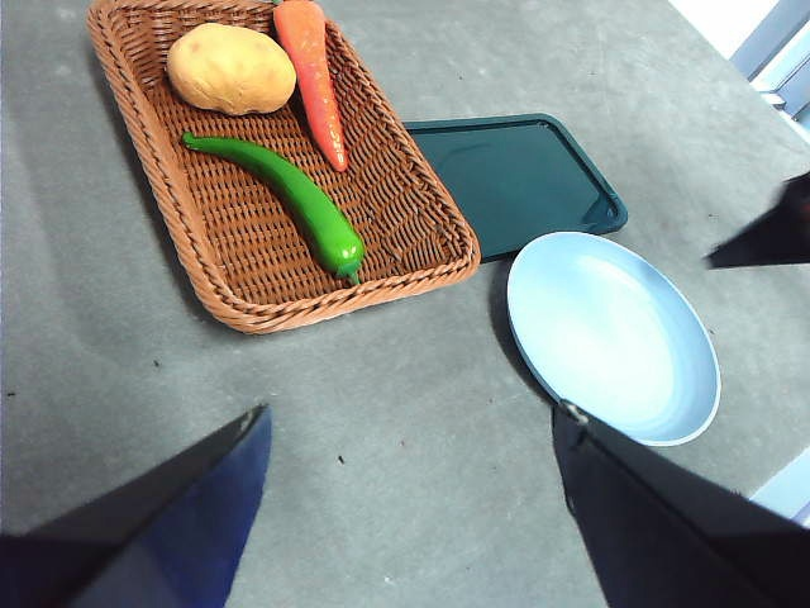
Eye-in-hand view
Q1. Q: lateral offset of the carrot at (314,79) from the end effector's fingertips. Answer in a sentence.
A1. The off-center distance of the carrot at (314,79) from the gripper centerline is 7.9 cm left.

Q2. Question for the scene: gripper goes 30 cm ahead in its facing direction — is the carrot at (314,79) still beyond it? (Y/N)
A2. Y.

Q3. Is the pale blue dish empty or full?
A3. The pale blue dish is empty.

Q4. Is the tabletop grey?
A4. Yes, it's grey

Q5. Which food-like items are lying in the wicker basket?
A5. Potato, carrot, green chili pepper

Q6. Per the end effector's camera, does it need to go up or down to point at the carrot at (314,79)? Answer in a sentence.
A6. In this camera frame, the fingers aim at the carrot at (314,79) once they move up.

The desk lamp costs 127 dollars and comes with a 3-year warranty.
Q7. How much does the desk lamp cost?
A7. The desk lamp costs 127 dollars.

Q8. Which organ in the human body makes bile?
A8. The liver makes bile.

